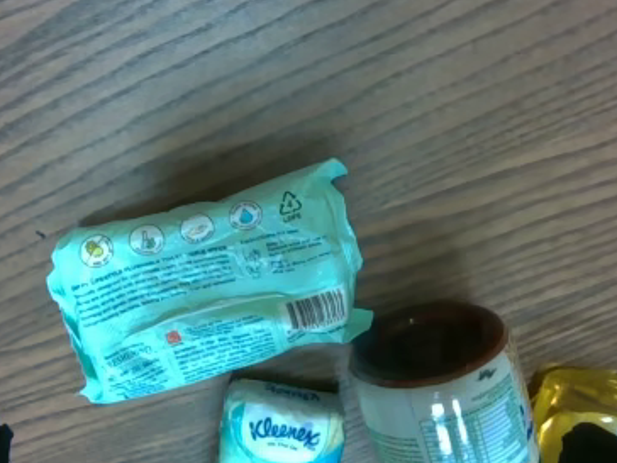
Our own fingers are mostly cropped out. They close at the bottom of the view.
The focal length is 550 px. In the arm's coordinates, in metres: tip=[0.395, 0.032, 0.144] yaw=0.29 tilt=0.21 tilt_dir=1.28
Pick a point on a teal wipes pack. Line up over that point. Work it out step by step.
Teal wipes pack: pixel (282, 429)
Going straight down, the gripper lands at: (263, 256)
Offset right in the image ≈ 0.007 m
Offset up in the image ≈ -0.075 m
Image right, in the arm's axes = (cos(yaw), sin(yaw)) = (cos(0.29), sin(0.29)) = (0.958, 0.286)
Image up, in the arm's axes = (-sin(yaw), cos(yaw)) = (-0.286, 0.958)
Move = offset right · image right + offset up · image up = 0.007 · (0.958, 0.286) + (-0.075) · (-0.286, 0.958) = (0.028, -0.070) m
Goal = tip + move = (0.395, 0.032) + (0.028, -0.070) = (0.423, -0.038) m
Distance to move = √(0.028² + (-0.070)²) = 0.075 m
Lined up already (within 0.02 m)? 0.075 ≥ 0.02, so no
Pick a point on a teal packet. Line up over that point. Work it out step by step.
Teal packet: pixel (204, 285)
Going straight down, the gripper lands at: (263, 256)
Offset right in the image ≈ -0.023 m
Offset up in the image ≈ -0.012 m
Image right, in the arm's axes = (cos(yaw), sin(yaw)) = (cos(0.29), sin(0.29)) = (0.958, 0.286)
Image up, in the arm's axes = (-sin(yaw), cos(yaw)) = (-0.286, 0.958)
Move = offset right · image right + offset up · image up = -0.023 · (0.958, 0.286) + (-0.012) · (-0.286, 0.958) = (-0.019, -0.018) m
Goal = tip + move = (0.395, 0.032) + (-0.019, -0.018) = (0.376, 0.014) m
Distance to move = √((-0.019)² + (-0.018)²) = 0.026 m
Lined up already (within 0.02 m)? 0.026 ≥ 0.02, so no
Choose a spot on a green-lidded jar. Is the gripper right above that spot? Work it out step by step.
Green-lidded jar: pixel (436, 375)
Going straight down, the gripper lands at: (263, 256)
Offset right in the image ≈ 0.059 m
Offset up in the image ≈ -0.035 m
Image right, in the arm's axes = (cos(yaw), sin(yaw)) = (cos(0.29), sin(0.29)) = (0.958, 0.286)
Image up, in the arm's axes = (-sin(yaw), cos(yaw)) = (-0.286, 0.958)
Move = offset right · image right + offset up · image up = 0.059 · (0.958, 0.286) + (-0.035) · (-0.286, 0.958) = (0.067, -0.017) m
Goal = tip + move = (0.395, 0.032) + (0.067, -0.017) = (0.462, 0.015) m
Distance to move = √(0.067² + (-0.017)²) = 0.069 m
Lined up (within 0.02 m)? 0.069 ≥ 0.02, so no
